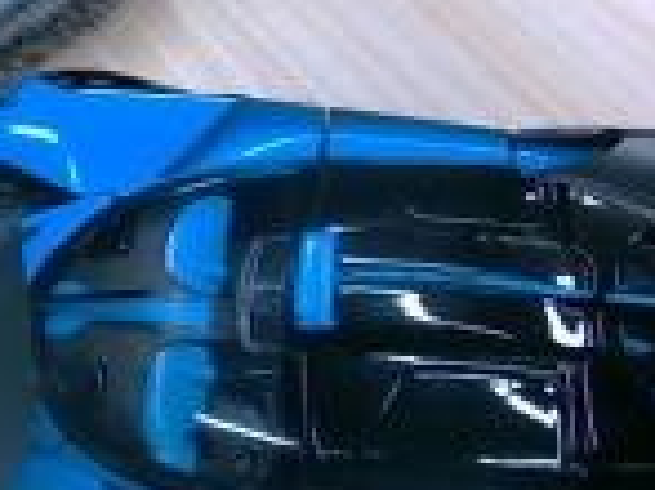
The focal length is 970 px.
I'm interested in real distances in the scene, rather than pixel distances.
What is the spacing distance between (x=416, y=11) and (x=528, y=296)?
0.08 meters

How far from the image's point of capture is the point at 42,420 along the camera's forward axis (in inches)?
3.94

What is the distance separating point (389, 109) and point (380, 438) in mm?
73

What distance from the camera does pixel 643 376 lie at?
3.89 inches

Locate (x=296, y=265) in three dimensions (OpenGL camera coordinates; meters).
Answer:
(-0.003, -0.002, -0.102)

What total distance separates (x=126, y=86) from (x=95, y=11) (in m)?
0.04

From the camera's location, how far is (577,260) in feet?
0.34

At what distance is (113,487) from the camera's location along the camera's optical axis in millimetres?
98

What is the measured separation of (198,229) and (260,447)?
0.03 m

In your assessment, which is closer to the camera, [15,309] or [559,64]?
[15,309]

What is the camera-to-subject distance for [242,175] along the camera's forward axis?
0.387 ft

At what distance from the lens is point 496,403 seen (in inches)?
3.80

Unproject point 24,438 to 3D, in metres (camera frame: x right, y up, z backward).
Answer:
(-0.028, -0.018, -0.090)

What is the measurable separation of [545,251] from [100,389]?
49 mm

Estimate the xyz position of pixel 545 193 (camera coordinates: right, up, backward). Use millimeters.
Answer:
(25, 6, -111)

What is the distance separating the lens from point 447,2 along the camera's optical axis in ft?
0.56

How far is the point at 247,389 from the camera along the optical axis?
0.328 ft

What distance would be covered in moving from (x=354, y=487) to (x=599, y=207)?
0.04 m

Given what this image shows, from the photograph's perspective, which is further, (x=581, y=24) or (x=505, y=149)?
(x=581, y=24)

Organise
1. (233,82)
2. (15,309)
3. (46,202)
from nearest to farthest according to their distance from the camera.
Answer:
(15,309) → (46,202) → (233,82)

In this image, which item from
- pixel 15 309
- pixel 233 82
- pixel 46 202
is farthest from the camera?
pixel 233 82

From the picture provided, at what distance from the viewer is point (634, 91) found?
0.16m

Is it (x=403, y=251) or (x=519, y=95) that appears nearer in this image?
(x=403, y=251)
